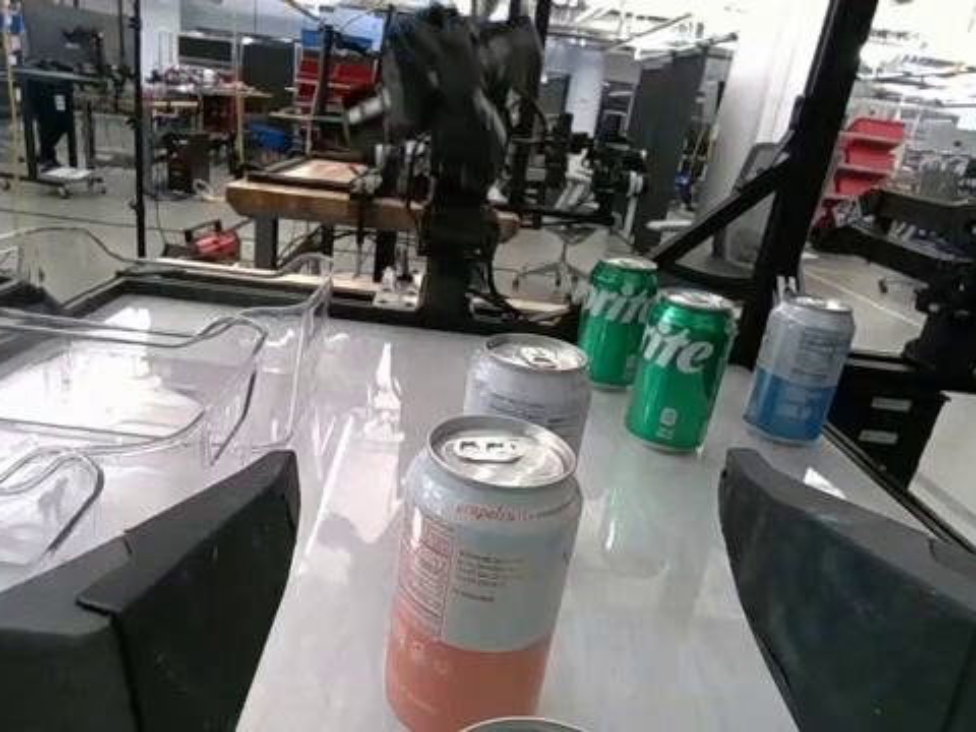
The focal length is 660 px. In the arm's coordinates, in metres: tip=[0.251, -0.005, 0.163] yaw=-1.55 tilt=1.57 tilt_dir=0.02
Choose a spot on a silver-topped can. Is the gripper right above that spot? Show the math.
Silver-topped can: pixel (525, 383)
Spot straight below the gripper: below the image
Offset right in the image ≈ 0.031 m
Offset up in the image ≈ 0.203 m
Image right, in the arm's axes = (cos(yaw), sin(yaw)) = (cos(-1.55), sin(-1.55)) = (0.021, -1.000)
Image up, in the arm's axes = (-sin(yaw), cos(yaw)) = (1.000, 0.021)
Move = offset right · image right + offset up · image up = 0.031 · (0.021, -1.000) + 0.203 · (1.000, 0.021) = (0.204, -0.027) m
Goal = tip + move = (0.251, -0.005) + (0.204, -0.027) = (0.455, -0.032) m
Length of the move = √(0.204² + (-0.027)²) = 0.206 m
Lined up (within 0.02 m)? 0.206 ≥ 0.02, so no
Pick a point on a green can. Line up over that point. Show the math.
Green can: pixel (688, 322)
Spot straight below the gripper: below the image
Offset right in the image ≈ 0.179 m
Offset up in the image ≈ 0.392 m
Image right, in the arm's axes = (cos(yaw), sin(yaw)) = (cos(-1.55), sin(-1.55)) = (0.021, -1.000)
Image up, in the arm's axes = (-sin(yaw), cos(yaw)) = (1.000, 0.021)
Move = offset right · image right + offset up · image up = 0.179 · (0.021, -1.000) + 0.392 · (1.000, 0.021) = (0.396, -0.171) m
Goal = tip + move = (0.251, -0.005) + (0.396, -0.171) = (0.647, -0.176) m
Length of the move = √(0.396² + (-0.171)²) = 0.431 m
Lined up to begin with (within 0.02 m)? 0.431 ≥ 0.02, so no
